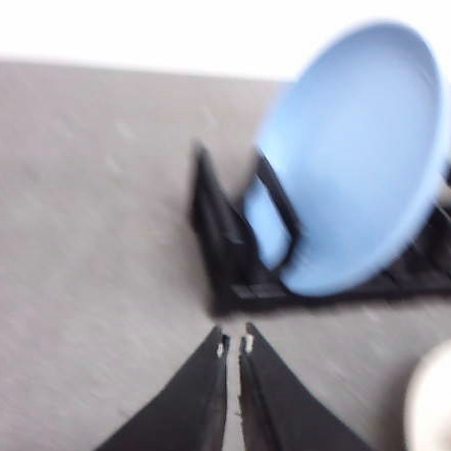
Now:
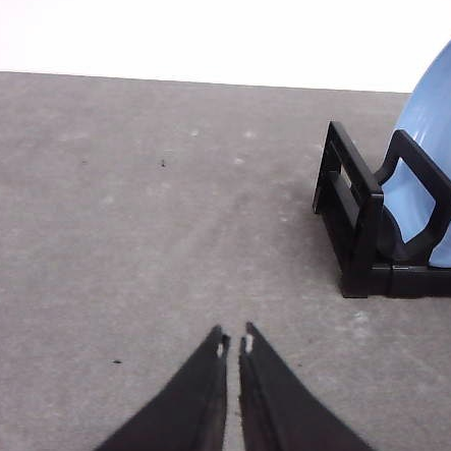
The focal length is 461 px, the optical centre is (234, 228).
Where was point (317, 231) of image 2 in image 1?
[192, 250]
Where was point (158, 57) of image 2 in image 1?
[20, 35]
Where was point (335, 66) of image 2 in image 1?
[211, 53]
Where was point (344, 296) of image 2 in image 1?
[215, 321]
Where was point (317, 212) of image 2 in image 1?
[191, 229]
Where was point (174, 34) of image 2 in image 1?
[37, 11]
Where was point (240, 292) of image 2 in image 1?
[117, 327]
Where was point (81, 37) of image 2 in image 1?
out of view
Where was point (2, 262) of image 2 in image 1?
out of view
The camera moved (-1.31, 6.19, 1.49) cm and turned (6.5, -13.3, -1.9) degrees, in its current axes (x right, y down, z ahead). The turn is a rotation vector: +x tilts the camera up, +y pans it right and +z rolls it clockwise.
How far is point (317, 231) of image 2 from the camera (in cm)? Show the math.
In image 1: (192, 250)
Lens distortion: small
Without the rotation = (192, 250) rotated by (-6.5, 13.3, 1.9) degrees = (298, 304)
Disparity in y = 304 − 231 = 73 px
Pixels from centre = 304 − 228 = 76 px
Depth = (focal length × move down − pixels from centre × move ahead) / disparity = (461 × 6.19 − 76 × 1.49) / 73 = (2853.59 − 113.24) / 73 = 2740.35 / 73 = 37.5 cm
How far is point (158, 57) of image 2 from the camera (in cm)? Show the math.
In image 1: (20, 35)
Lens distortion: small
Without the rotation = (20, 35) rotated by (-6.5, 13.3, 1.9) degrees = (150, 101)
Disparity in y = 101 − 57 = 44 px
Pixels from centre = 101 − 228 = -127 px
Depth = (focal length × move down − pixels from centre × move ahead) / disparity = (461 × 6.19 − (-127) × 1.49) / 44 = (2853.59 − (-189.23)) / 44 = 3042.82 / 44 = 69.2 cm
